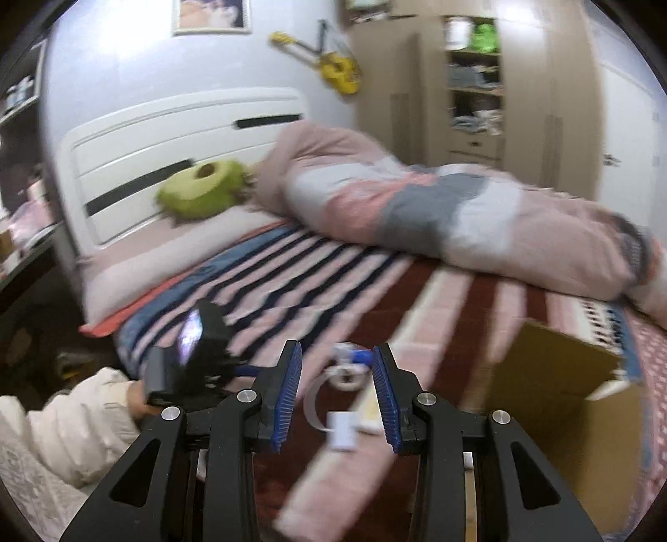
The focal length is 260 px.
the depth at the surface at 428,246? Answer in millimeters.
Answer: Around 575 millimeters.
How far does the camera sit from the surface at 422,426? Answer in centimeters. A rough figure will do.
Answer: The camera is 7 centimeters from the surface at 422,426.
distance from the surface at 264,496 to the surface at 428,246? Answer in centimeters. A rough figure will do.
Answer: roughly 58 centimeters
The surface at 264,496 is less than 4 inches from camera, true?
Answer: no
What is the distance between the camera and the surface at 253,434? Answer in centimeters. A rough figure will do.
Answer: The camera is 7 centimeters from the surface at 253,434.
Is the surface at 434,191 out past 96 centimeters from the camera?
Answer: no
